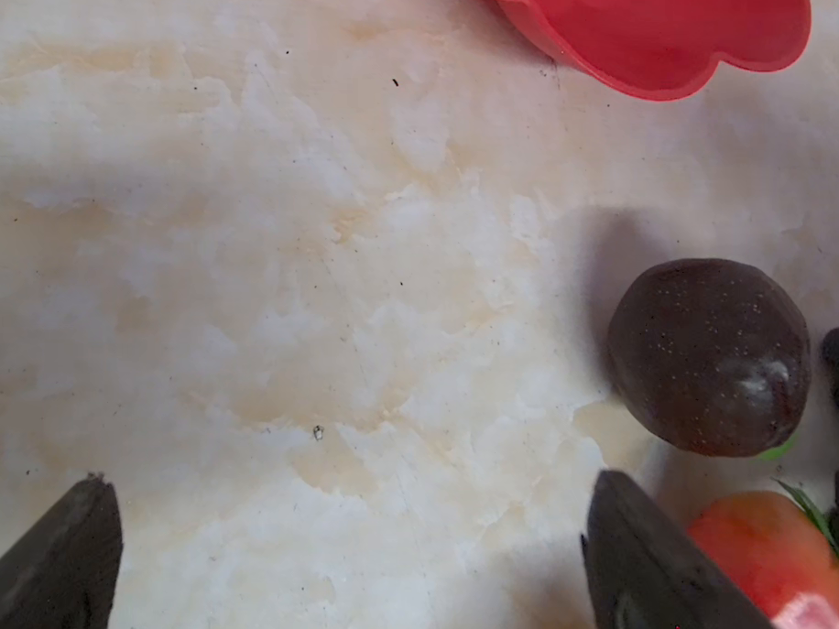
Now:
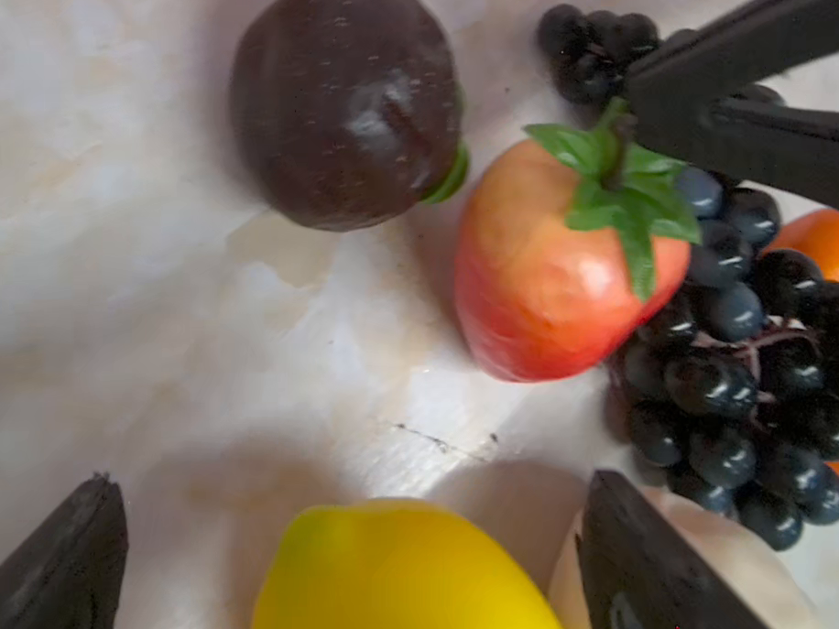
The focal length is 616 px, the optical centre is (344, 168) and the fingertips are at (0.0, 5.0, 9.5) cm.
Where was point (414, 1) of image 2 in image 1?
[796, 308]
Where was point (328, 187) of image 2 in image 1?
[707, 418]
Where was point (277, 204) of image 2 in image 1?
[638, 407]
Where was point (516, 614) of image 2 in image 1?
out of view
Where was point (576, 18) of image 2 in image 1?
out of view
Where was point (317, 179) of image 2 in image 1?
[701, 409]
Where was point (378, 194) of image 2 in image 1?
[742, 440]
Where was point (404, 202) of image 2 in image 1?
[749, 452]
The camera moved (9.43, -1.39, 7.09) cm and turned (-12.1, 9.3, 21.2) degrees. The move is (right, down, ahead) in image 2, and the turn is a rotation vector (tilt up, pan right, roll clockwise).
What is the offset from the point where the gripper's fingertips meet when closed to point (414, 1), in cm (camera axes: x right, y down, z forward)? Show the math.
Match in image 1: (796, 308)
Lens distortion: small
Corrected for the turn = (796, 308) rotated by (12.1, -9.3, -21.2) degrees = (655, 33)
Parallax in x = 655 − 414 = 241 px
Pixels from centre = 655 − 344 = 311 px
Depth = (focal length × move right − pixels from centre × move ahead) / parallax = (616 × 9.43 − 311 × 7.09) / 241 = (5808.88 − 2204.99) / 241 = 3603.89 / 241 = 15.0 cm
Right of the camera ≈ 1.7 cm
Down from the camera ≈ -3.8 cm
From the fingertips = (right, down, depth) − fingertips = (1.7, -3.8, 15.0) − (0.0, 5.0, 9.5) = (1.7, -8.8, 5.5) cm
Between the fingers? no
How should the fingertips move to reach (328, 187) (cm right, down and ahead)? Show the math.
Match in image 1: (707, 418)
Lens distortion: small
Corrected for the turn = (707, 418) rotated by (12.1, -9.3, -21.2) degrees = (609, 154)
Parallax in x = 609 − 328 = 281 px
Pixels from centre = 609 − 344 = 265 px
Depth = (focal length × move right − pixels from centre × move ahead) / parallax = (616 × 9.43 − 265 × 7.09) / 281 = (5808.88 − 1878.85) / 281 = 3930.03 / 281 = 14.0 cm
Right of the camera = (x − centre x) × depth / focal length = (328 − 344) × 14.0 / 616 = -0.4 cm
Down from the camera = (y − centre y) × depth / focal length = (187 − 168) × 14.0 / 616 = 0.4 cm
From the fingertips = (right, down, depth) − fingertips = (-0.4, 0.4, 14.0) − (0.0, 5.0, 9.5) = (-0.4, -4.6, 4.5) cm
Between the fingers? no
